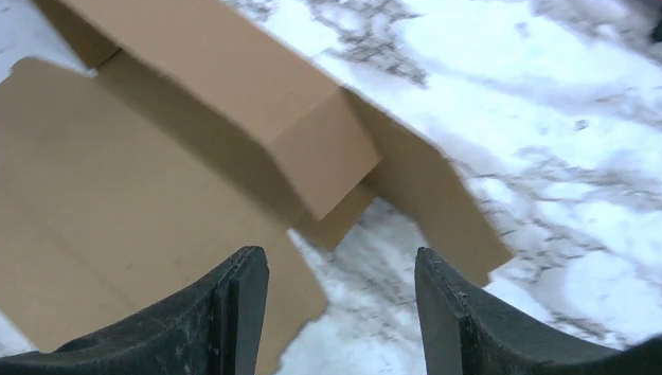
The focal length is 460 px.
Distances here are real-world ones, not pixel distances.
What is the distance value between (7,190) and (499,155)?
0.311 metres

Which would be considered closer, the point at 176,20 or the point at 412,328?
the point at 176,20

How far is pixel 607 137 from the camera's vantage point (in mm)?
288

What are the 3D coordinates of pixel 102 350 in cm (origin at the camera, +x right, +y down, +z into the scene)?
(-3.4, 2.4, 7.0)

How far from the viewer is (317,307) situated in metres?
0.265

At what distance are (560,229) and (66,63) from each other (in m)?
0.343

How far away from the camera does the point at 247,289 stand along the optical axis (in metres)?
0.120

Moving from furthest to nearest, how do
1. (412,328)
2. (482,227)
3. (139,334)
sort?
(412,328)
(482,227)
(139,334)

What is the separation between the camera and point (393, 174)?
23.0 centimetres

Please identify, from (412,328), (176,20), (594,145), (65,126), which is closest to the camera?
(176,20)

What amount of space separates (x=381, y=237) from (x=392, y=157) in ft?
0.248

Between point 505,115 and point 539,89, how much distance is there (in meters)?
0.031

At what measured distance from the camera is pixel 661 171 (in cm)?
27.9

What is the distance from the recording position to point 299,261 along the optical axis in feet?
0.898

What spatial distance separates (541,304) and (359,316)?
0.106 meters

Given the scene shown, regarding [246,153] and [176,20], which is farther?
[246,153]

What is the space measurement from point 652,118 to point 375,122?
0.211 meters

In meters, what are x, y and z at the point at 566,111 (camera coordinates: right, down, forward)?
(0.155, -0.050, 0.295)

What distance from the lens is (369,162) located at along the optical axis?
0.210 meters

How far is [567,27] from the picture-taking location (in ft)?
1.030

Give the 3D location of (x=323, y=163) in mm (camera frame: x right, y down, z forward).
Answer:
(-3, -10, 196)

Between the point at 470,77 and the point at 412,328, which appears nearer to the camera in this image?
the point at 412,328

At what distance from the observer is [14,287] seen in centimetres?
27.8
